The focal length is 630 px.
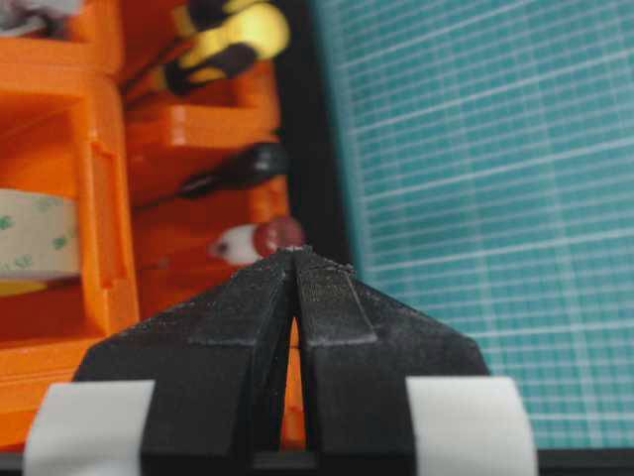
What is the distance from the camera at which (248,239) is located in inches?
11.12

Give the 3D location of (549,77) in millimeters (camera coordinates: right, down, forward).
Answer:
(151, -97, 390)

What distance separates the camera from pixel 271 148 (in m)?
0.28

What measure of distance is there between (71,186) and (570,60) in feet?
1.00

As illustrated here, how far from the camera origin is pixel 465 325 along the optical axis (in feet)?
1.33

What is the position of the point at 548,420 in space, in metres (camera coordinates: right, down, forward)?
(0.144, 0.110, 0.372)

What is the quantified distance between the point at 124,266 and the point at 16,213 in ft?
0.14

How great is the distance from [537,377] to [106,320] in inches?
10.60

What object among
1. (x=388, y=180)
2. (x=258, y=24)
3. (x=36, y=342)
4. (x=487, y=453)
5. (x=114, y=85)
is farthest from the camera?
(x=388, y=180)

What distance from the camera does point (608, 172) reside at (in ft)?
1.20

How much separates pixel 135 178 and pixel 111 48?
0.09 metres

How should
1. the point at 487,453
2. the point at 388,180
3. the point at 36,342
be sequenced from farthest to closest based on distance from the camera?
the point at 388,180 > the point at 36,342 > the point at 487,453

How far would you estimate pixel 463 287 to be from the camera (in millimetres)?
407

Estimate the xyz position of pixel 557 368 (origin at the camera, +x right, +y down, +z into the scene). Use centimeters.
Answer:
(14.9, 7.9, 37.2)

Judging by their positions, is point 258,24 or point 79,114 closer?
point 79,114

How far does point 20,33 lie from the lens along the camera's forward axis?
0.756ft

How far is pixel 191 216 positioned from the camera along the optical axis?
1.165ft

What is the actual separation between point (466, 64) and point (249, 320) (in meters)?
0.37

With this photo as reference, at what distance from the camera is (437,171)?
424 millimetres

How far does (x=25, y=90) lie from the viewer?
0.22m

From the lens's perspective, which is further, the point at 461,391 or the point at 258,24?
the point at 258,24

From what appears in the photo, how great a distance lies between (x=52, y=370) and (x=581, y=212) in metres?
0.30

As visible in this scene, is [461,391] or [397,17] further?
[397,17]
